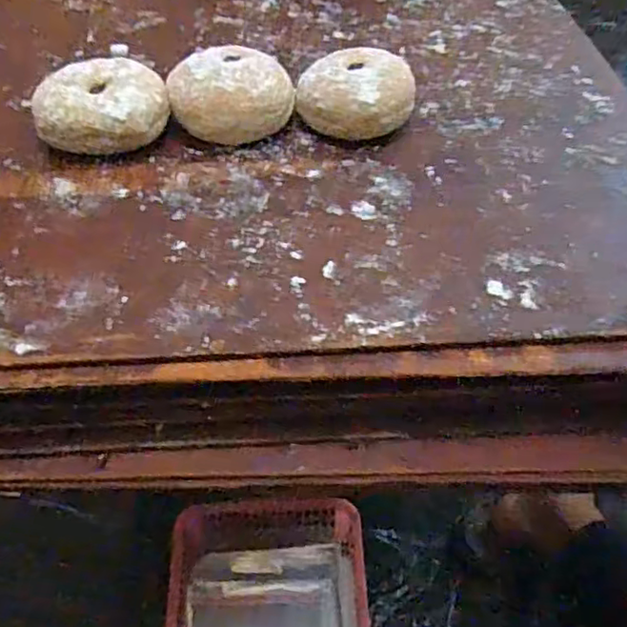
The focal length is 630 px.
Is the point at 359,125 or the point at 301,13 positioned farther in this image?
the point at 301,13

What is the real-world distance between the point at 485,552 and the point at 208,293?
51.1cm

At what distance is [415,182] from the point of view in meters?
0.429

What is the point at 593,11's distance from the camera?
1.810m

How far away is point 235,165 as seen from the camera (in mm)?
436

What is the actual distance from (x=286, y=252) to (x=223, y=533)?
15.58 inches

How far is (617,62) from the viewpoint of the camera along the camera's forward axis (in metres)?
1.744

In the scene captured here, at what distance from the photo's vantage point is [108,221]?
0.395 m

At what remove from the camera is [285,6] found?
0.609m

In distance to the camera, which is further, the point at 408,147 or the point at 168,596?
the point at 168,596

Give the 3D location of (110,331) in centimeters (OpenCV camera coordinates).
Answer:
(-10.9, 0.9, 33.5)

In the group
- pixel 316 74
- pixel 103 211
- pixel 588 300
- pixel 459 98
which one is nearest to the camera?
pixel 588 300

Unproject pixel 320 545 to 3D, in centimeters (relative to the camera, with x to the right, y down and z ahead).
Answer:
(0.8, 24.7, 66.9)

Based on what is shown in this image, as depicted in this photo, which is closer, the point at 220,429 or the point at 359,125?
the point at 220,429

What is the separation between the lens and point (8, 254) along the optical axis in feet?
1.214

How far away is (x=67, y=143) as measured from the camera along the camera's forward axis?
0.418 m

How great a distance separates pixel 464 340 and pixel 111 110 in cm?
27.3

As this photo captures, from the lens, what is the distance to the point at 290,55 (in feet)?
1.785

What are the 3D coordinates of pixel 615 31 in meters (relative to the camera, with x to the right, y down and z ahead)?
(0.834, -0.779, 1.736)

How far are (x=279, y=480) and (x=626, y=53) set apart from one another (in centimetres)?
180.8

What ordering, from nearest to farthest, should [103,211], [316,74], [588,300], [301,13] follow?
1. [588,300]
2. [103,211]
3. [316,74]
4. [301,13]

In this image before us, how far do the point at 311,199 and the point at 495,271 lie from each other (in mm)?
127

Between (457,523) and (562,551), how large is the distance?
113 millimetres
